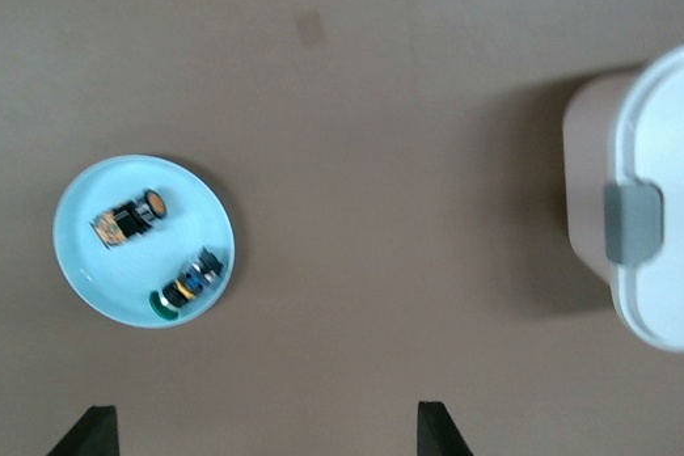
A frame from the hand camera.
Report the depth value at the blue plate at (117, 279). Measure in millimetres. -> 551 mm or so.
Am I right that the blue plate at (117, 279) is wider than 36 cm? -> no
